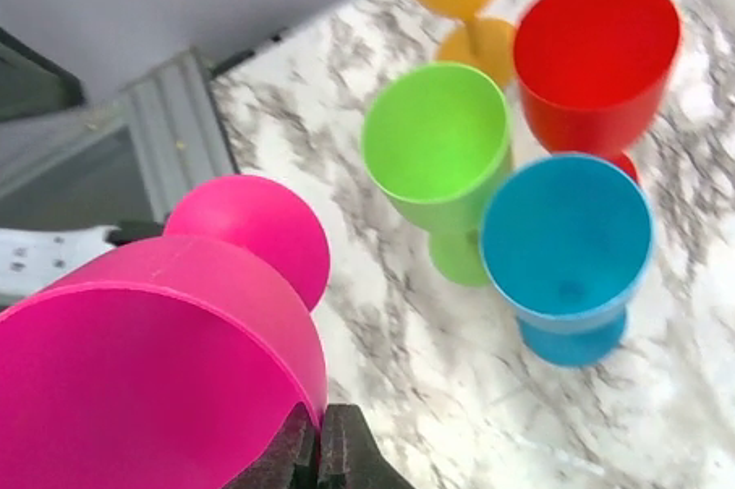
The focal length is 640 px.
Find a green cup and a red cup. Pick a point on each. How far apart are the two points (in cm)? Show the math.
Green cup: at (436, 130), depth ≈ 39.3 cm
Red cup: at (598, 41), depth ≈ 36.2 cm
Difference in the image plane ≈ 9.8 cm
Depth difference = 39.3 − 36.2 = 3.1 cm
Distance = √(difference in the image plane² + depth difference²) = √(9.8² + 3.1²) = 10.3 cm
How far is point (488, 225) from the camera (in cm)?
32.9
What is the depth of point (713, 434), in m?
0.414
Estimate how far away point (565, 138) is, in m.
0.351
